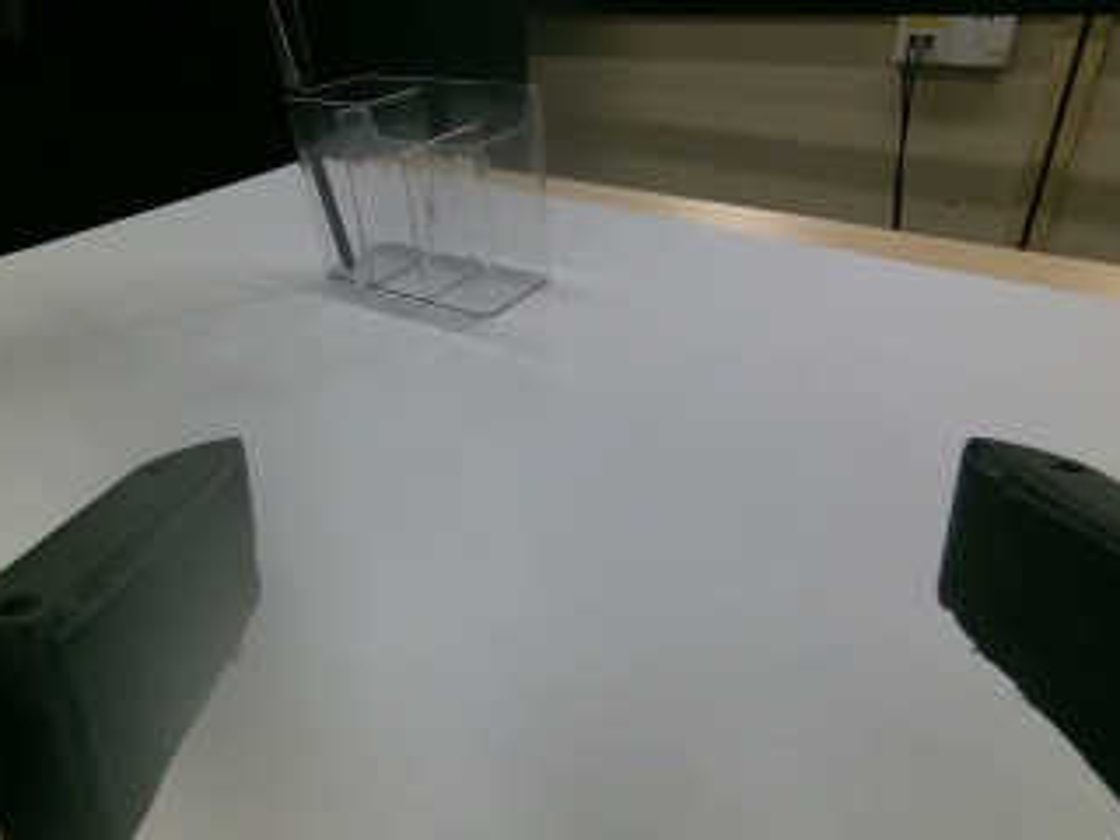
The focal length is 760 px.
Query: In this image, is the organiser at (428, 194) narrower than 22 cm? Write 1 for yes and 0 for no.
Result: 1
